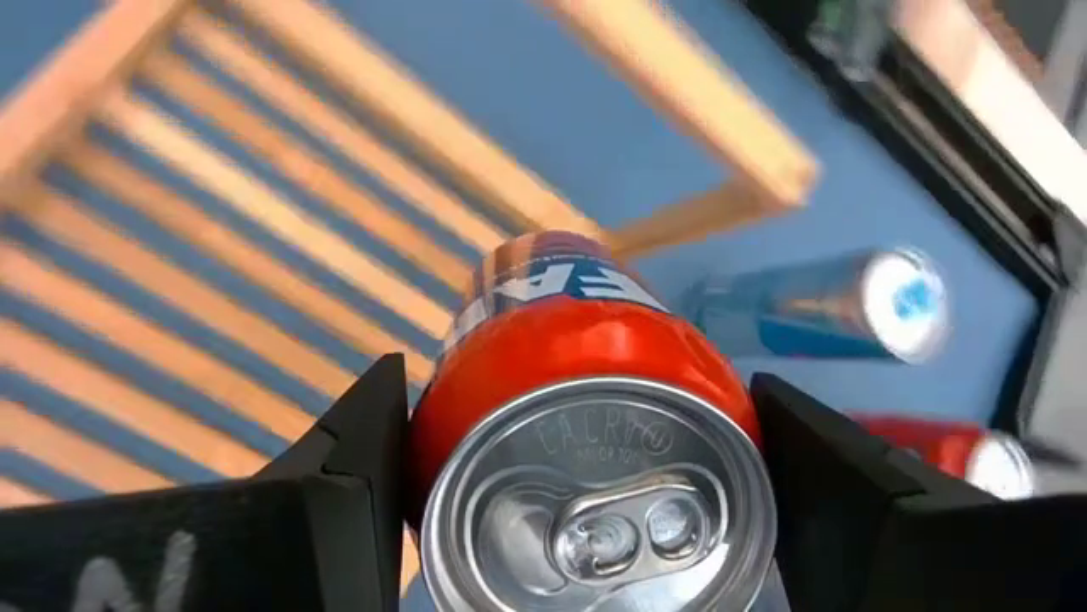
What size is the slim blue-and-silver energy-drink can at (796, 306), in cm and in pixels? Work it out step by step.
Actual size ≈ 14.4 cm
Endpoints: (685, 306), (948, 306)
Size in pixels = 948 - 685 = 263 px
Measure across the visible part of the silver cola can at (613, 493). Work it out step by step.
Actual size ≈ 5.1 cm
Endpoints: (430, 493), (771, 493)
Size in pixels = 771 - 430 = 341 px
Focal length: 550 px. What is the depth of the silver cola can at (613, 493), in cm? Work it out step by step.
Distance = focal length × actual size / size in pixels = 550 × 5.1 / 341 = 8.2 cm
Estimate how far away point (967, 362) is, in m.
0.45
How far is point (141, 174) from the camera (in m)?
0.25
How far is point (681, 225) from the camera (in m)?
0.23
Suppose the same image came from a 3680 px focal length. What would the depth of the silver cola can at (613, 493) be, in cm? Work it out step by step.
Distance = focal length × actual size / size in pixels = 3680 × 5.1 / 341 = 55.0 cm
